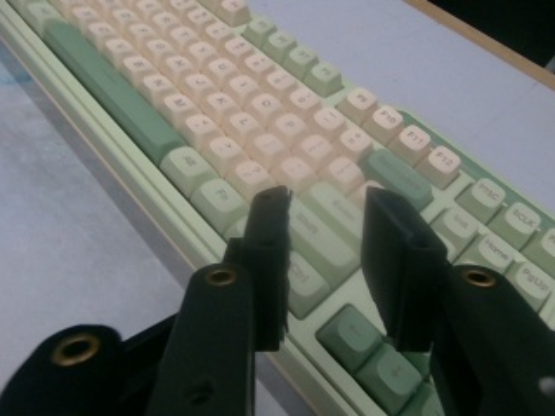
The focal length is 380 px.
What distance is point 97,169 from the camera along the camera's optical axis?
0.194 meters

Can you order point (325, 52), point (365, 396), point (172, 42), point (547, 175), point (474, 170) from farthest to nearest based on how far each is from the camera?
point (325, 52) → point (547, 175) → point (172, 42) → point (474, 170) → point (365, 396)

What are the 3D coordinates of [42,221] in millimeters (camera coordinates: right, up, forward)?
(-103, -6, 170)

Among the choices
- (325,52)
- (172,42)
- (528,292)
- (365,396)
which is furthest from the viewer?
(325,52)

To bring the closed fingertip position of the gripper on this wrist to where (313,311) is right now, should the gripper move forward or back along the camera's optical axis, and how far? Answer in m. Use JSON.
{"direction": "forward", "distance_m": 0.031}

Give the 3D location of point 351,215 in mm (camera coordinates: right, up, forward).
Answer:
(32, -3, 164)

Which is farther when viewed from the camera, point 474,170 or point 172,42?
point 172,42

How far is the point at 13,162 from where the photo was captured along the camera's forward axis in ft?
0.614

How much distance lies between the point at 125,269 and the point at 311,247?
80 millimetres

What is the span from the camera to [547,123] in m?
0.309

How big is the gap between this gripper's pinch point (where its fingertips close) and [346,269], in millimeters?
44

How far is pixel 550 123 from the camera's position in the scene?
31.0 cm

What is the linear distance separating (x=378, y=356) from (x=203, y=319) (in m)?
0.090

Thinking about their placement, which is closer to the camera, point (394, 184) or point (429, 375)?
point (429, 375)

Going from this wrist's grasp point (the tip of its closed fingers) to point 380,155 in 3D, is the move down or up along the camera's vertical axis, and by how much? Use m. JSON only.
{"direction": "up", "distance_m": 0.033}

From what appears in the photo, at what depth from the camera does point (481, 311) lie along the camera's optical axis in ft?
0.199

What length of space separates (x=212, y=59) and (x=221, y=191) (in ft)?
0.325

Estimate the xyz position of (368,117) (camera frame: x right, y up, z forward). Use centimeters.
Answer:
(5.1, 5.0, 20.6)

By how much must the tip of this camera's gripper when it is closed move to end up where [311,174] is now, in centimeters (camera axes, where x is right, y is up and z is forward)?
(0.2, 2.2, 6.4)

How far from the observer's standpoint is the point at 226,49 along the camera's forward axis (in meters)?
0.223

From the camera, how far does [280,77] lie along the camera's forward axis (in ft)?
0.699

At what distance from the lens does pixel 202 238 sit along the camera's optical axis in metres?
0.155

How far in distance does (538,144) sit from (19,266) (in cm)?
34.5

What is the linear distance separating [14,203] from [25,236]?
2.0 centimetres

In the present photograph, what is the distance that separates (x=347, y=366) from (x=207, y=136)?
0.387ft

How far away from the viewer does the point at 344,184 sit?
17.6cm

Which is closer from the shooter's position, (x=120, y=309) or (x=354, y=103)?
(x=120, y=309)
